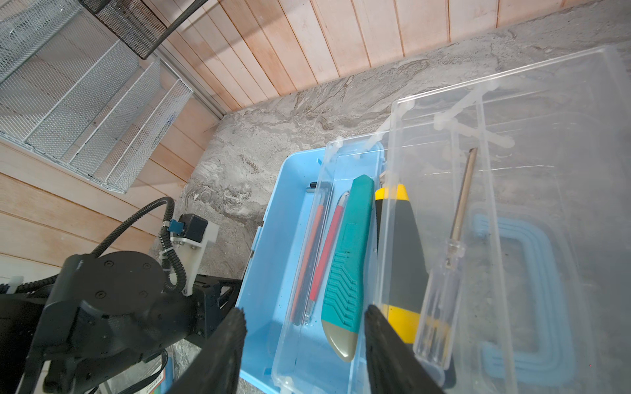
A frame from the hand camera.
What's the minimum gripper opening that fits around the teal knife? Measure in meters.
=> 0.029
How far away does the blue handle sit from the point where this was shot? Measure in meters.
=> 0.184
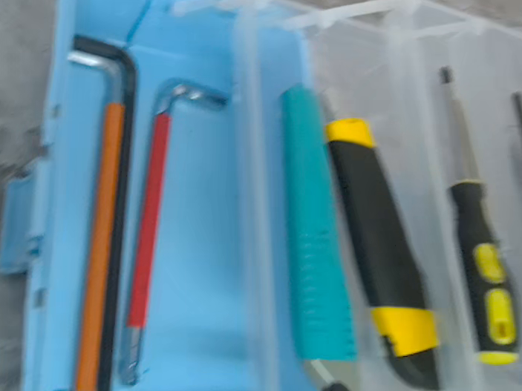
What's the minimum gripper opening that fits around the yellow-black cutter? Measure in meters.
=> 0.031
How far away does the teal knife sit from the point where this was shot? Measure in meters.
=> 0.259
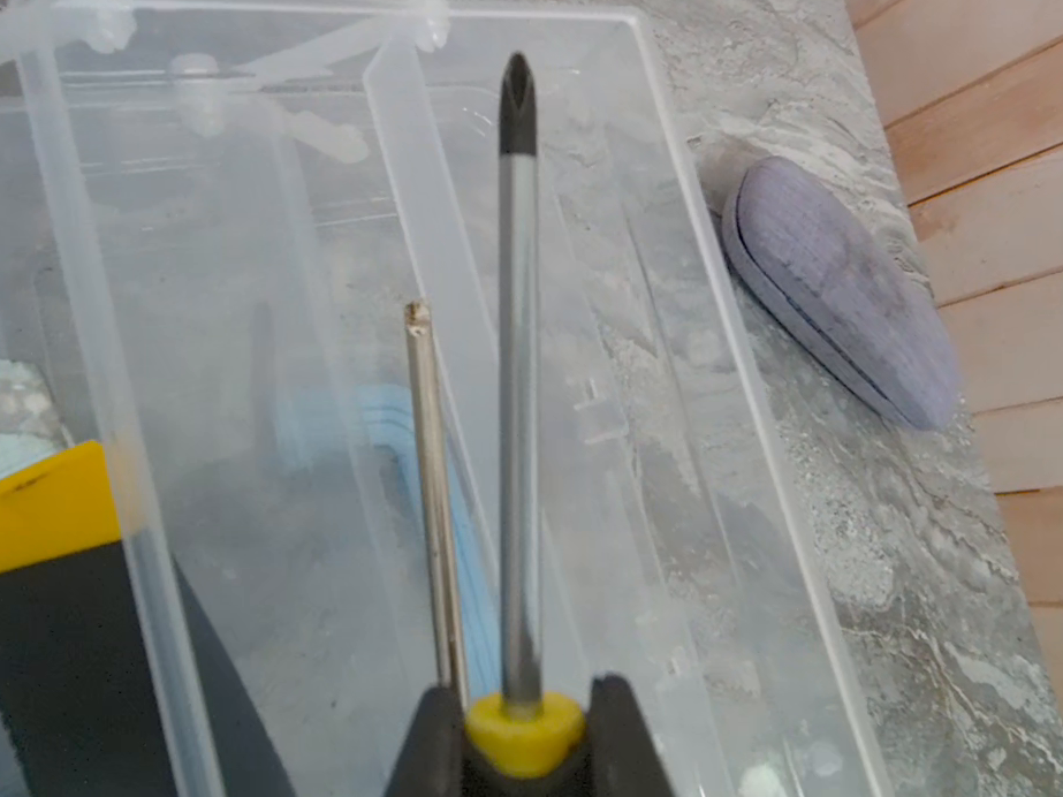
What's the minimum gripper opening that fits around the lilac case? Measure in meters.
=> 0.057
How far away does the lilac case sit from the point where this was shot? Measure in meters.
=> 0.353
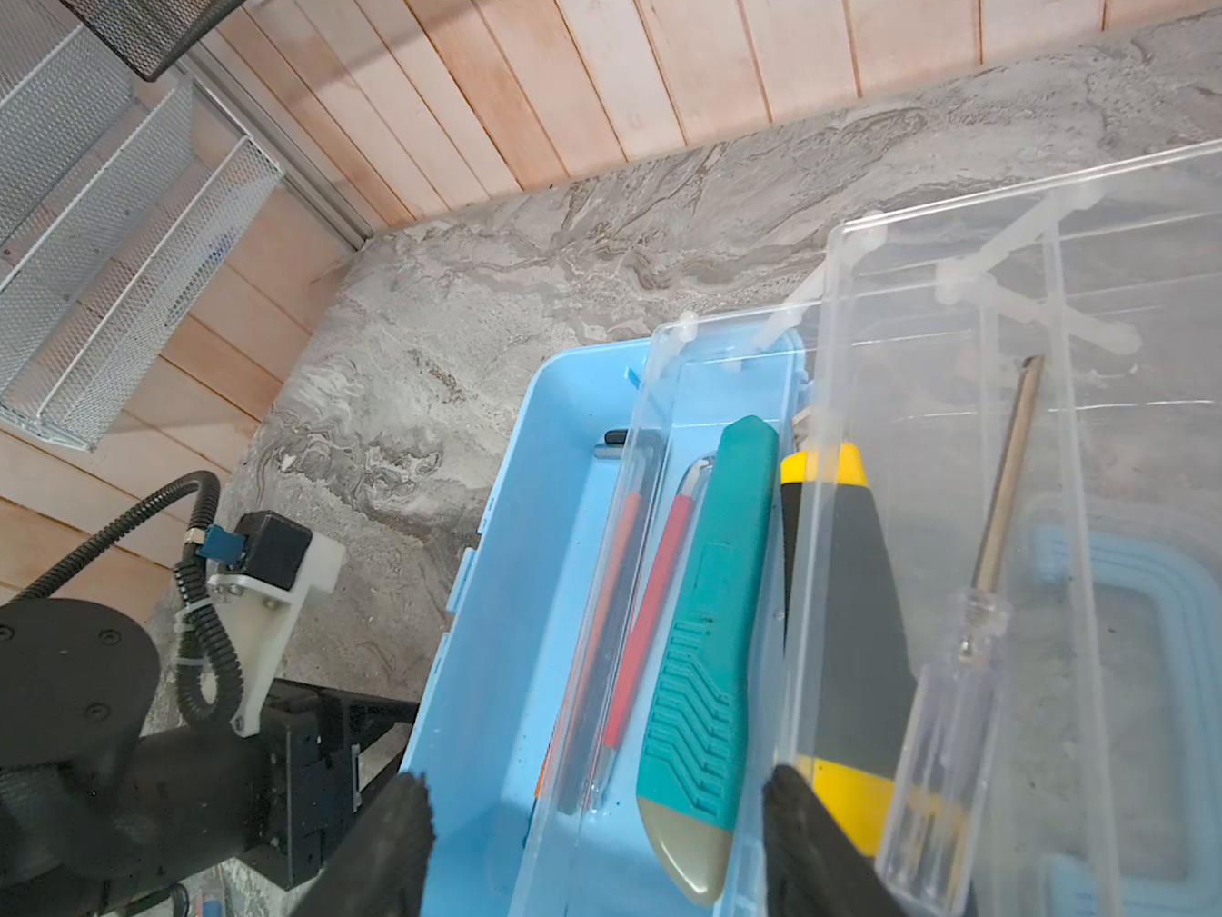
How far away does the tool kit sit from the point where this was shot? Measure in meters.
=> 0.350
